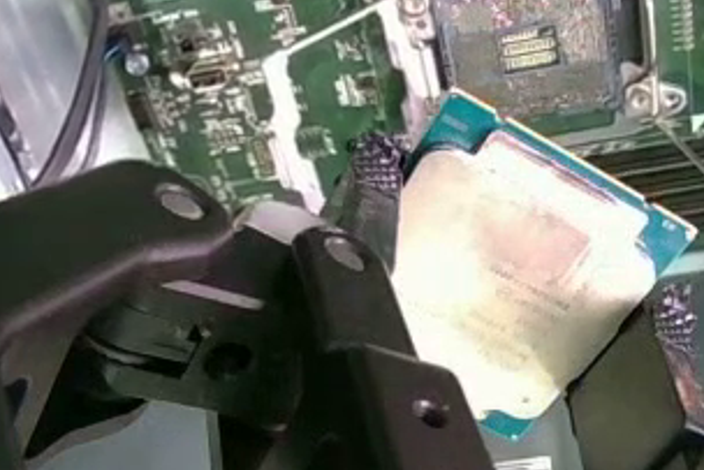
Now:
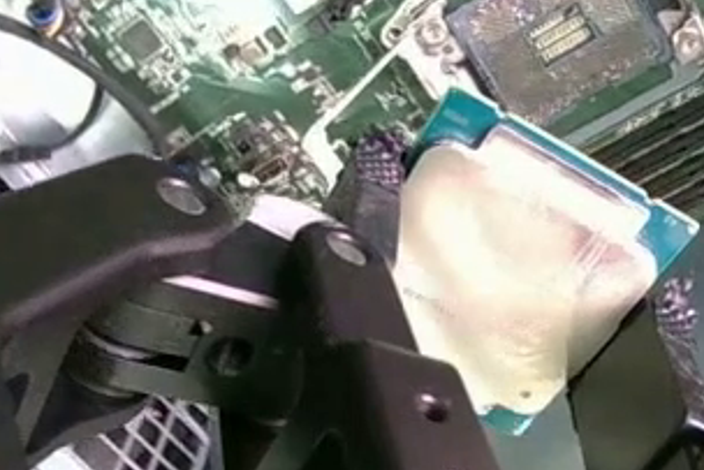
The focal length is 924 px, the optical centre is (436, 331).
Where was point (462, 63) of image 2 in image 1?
[429, 42]
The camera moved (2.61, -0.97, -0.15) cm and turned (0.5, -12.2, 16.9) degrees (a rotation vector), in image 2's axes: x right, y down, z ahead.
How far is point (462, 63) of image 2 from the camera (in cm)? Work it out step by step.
In image 1: (429, 42)
Lens distortion: small
With the camera's turn undone = (429, 42) rotated by (-0.5, 12.2, -16.9) degrees = (541, 33)
Disparity in x = 541 - 462 = 79 px
Pixels from centre = 541 - 436 = 105 px
Depth = (focal length · move right - pixels from centre · move ahead) / disparity = (924 · 2.61 - 105 · (-0.15)) / 79 = (2411.64 - (-15.75)) / 79 = 2427.39 / 79 = 30.7 cm
